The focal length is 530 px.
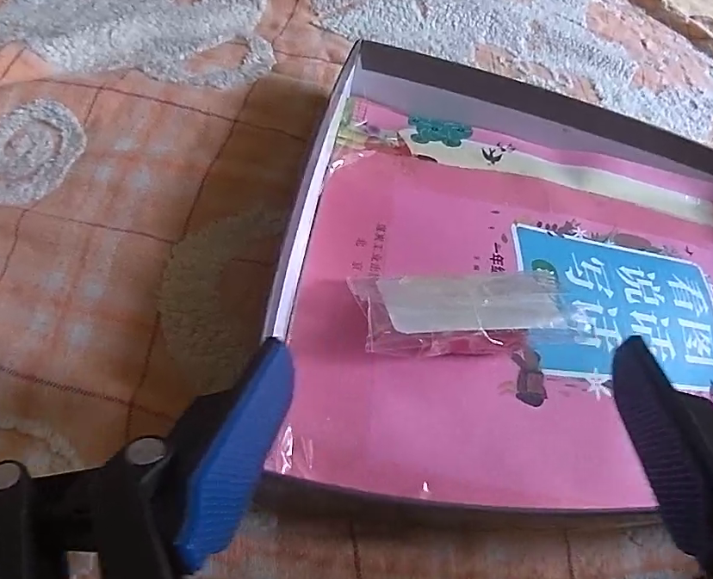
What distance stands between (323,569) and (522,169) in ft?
0.747

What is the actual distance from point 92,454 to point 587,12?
58.1 cm

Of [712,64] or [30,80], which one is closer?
[30,80]

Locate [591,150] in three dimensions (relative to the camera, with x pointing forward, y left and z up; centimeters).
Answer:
(29.3, -14.2, 8.4)

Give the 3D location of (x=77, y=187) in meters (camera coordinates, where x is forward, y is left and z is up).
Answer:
(0.219, 0.131, 0.042)

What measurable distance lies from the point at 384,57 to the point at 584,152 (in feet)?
0.442

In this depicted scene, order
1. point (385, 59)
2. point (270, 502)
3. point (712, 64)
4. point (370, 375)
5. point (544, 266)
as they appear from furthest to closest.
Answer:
point (712, 64) → point (385, 59) → point (544, 266) → point (370, 375) → point (270, 502)

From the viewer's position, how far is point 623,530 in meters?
0.171

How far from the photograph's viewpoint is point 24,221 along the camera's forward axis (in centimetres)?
20.6

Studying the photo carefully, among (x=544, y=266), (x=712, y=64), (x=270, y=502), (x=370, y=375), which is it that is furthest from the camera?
(x=712, y=64)

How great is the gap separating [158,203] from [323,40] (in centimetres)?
17.5

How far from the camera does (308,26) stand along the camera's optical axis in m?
0.329

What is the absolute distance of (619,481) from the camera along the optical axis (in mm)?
180

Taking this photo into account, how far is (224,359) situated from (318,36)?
0.234 m

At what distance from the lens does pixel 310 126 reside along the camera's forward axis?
0.882 feet

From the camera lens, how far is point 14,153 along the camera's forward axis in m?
0.221

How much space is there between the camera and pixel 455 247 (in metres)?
0.236

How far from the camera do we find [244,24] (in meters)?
0.316

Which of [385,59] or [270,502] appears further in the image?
[385,59]

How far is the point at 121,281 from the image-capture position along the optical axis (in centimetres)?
19.9

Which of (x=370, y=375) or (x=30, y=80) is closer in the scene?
(x=370, y=375)

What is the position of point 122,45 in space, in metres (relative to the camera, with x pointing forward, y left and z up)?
(0.277, 0.149, 0.140)

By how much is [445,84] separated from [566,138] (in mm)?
81
